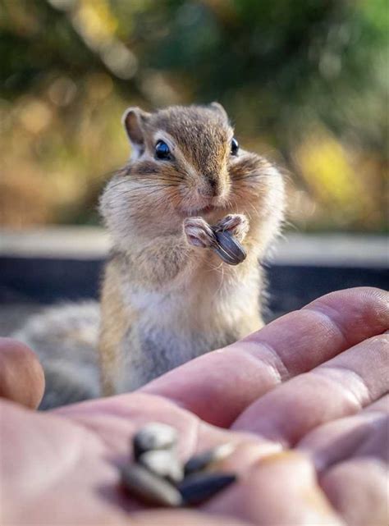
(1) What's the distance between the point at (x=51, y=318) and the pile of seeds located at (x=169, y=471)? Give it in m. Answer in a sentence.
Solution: A straight line from the point at (x=51, y=318) to the pile of seeds located at (x=169, y=471) would be 0.193 m long.
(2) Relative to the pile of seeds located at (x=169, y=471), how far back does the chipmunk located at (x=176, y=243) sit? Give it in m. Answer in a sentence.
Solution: The extra depth of the chipmunk located at (x=176, y=243) over the pile of seeds located at (x=169, y=471) is 0.095 m.
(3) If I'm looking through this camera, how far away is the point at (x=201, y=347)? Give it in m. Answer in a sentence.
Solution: The distance between the lens and the point at (x=201, y=347) is 0.361 m.
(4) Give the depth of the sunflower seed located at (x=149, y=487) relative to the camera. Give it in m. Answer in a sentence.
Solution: The image puts the sunflower seed located at (x=149, y=487) at a depth of 0.255 m.
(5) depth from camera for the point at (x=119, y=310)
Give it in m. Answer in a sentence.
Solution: The point at (x=119, y=310) is at a depth of 0.377 m.
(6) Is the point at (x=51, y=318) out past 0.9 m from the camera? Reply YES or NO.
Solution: NO
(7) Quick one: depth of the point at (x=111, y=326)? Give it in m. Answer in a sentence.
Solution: The estimated depth of the point at (x=111, y=326) from the camera is 0.381 m.
